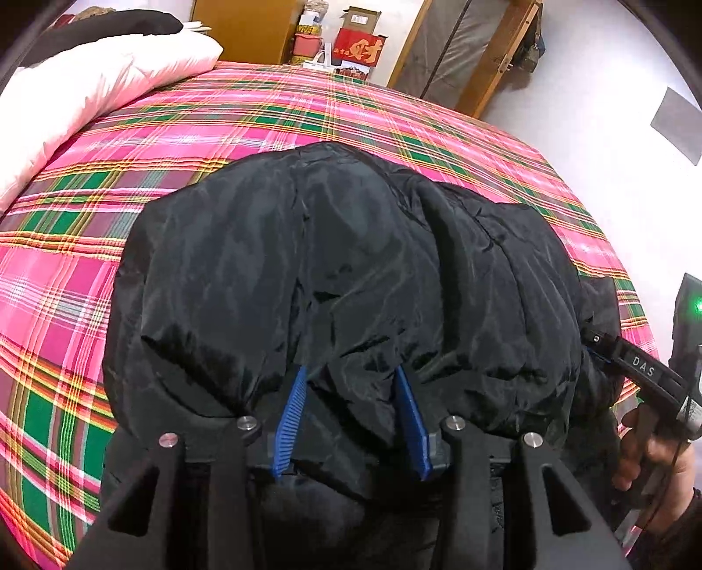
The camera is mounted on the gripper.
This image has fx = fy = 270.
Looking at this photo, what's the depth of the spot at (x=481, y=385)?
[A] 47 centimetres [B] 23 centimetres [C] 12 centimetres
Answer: [C] 12 centimetres
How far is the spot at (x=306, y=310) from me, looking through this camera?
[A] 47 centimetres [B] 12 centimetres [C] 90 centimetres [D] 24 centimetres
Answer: [B] 12 centimetres
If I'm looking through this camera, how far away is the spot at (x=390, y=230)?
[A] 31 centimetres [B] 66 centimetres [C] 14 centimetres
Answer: [C] 14 centimetres
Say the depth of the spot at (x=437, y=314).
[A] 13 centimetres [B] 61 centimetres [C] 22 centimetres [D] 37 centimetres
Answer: [A] 13 centimetres
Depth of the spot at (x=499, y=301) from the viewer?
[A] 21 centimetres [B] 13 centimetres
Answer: [B] 13 centimetres
